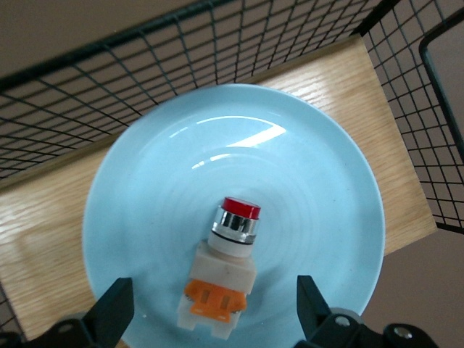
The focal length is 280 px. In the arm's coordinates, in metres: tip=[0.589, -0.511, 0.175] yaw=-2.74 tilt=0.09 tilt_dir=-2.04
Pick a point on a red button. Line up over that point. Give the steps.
Red button: pixel (225, 264)
Where the gripper would land: (216, 279)
Gap right in the image ≈ 0.005 m
Gap up in the image ≈ 0.009 m
Image right, in the arm's axes = (cos(yaw), sin(yaw)) = (cos(-2.74), sin(-2.74)) = (-0.920, -0.391)
Image up, in the arm's axes = (-sin(yaw), cos(yaw)) = (0.391, -0.920)
Move = gap right · image right + gap up · image up = 0.005 · (-0.920, -0.391) + 0.009 · (0.391, -0.920) = (-0.001, -0.010) m
New position = tip + move = (0.589, -0.511) + (-0.001, -0.010) = (0.588, -0.521) m
Length of the move = √((-0.001)² + (-0.010)²) = 0.010 m
Lined up to begin with (within 0.02 m)? 0.010 < 0.02, so yes
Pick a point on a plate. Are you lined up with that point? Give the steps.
Plate: pixel (304, 175)
Where the gripper would land: (216, 279)
Gap right in the image ≈ 0.063 m
Gap up in the image ≈ 0.062 m
Image right, in the arm's axes = (cos(yaw), sin(yaw)) = (cos(-2.74), sin(-2.74)) = (-0.920, -0.391)
Image up, in the arm's axes = (-sin(yaw), cos(yaw)) = (0.391, -0.920)
Move = gap right · image right + gap up · image up = 0.063 · (-0.920, -0.391) + 0.062 · (0.391, -0.920) = (-0.034, -0.082) m
New position = tip + move = (0.589, -0.511) + (-0.034, -0.082) = (0.555, -0.593) m
Length of the move = √((-0.034)² + (-0.082)²) = 0.089 m
Lined up (within 0.02 m)? 0.089 ≥ 0.02, so no
